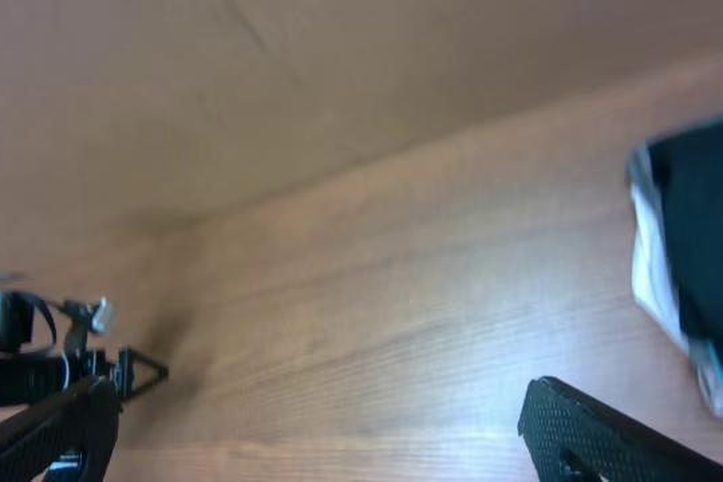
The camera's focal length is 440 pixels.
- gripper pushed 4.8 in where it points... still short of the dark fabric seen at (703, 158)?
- Yes
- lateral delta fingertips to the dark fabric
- For the dark fabric: 11.3 in to the right.
